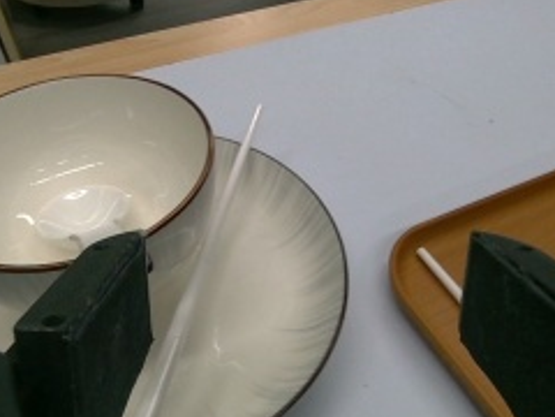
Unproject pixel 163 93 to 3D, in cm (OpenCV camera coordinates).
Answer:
(-5.1, -5.1, 22.3)

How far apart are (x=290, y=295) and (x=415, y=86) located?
0.687 ft

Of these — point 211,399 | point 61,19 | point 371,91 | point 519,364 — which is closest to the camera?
point 519,364

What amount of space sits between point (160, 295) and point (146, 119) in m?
0.080

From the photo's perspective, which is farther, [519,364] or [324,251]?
[324,251]

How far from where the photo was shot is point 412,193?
0.287 meters

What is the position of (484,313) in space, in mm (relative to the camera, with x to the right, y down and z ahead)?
(39, 20, 95)

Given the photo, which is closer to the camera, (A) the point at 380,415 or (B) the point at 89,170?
(A) the point at 380,415

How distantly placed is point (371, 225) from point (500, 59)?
0.212m

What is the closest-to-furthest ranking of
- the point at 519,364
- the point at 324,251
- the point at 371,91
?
the point at 519,364 → the point at 324,251 → the point at 371,91

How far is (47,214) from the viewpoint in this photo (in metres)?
0.223

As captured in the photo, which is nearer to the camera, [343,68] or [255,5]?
[343,68]

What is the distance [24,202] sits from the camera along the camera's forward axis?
219 mm

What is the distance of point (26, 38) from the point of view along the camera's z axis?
155.6 cm

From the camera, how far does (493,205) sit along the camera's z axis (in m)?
0.268

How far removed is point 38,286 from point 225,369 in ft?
0.268

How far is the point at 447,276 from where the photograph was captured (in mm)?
238

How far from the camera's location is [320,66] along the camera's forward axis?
381 mm

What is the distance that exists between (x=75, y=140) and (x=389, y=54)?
258 mm

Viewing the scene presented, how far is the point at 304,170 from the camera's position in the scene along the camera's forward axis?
0.298m

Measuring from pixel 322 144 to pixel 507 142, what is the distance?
0.380 ft

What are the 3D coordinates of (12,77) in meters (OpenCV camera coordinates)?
(-0.209, -0.103, 0.391)

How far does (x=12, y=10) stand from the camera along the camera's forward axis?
5.480 ft
